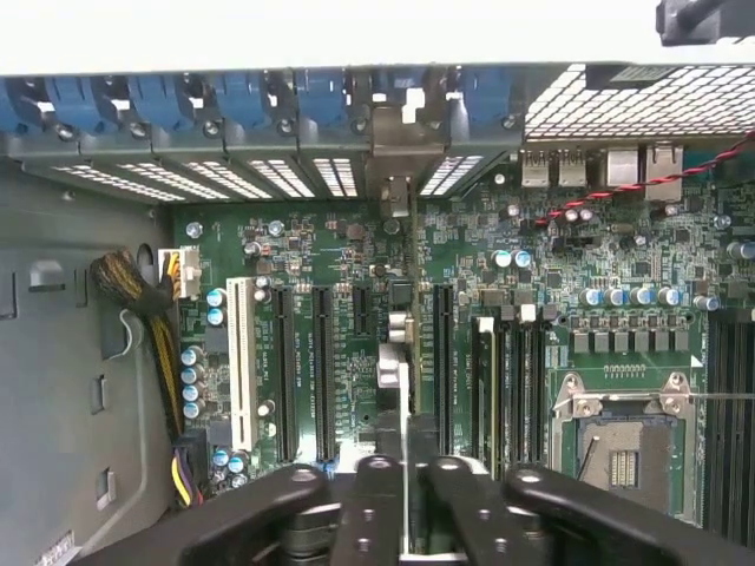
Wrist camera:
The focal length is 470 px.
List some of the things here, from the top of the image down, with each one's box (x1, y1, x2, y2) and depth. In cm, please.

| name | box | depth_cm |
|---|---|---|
| blue plastic clip | [460, 67, 511, 127] | 11.3 |
| blue plastic clip | [296, 70, 348, 126] | 11.3 |
| blue plastic clip | [214, 72, 271, 129] | 11.3 |
| blue plastic clip | [129, 74, 195, 132] | 11.4 |
| blue plastic clip | [45, 77, 119, 134] | 11.6 |
| green motherboard | [173, 164, 755, 525] | 23.9 |
| black yellow cable bundle | [91, 251, 183, 440] | 16.9 |
| black yellow cable bundle | [171, 449, 204, 507] | 20.4 |

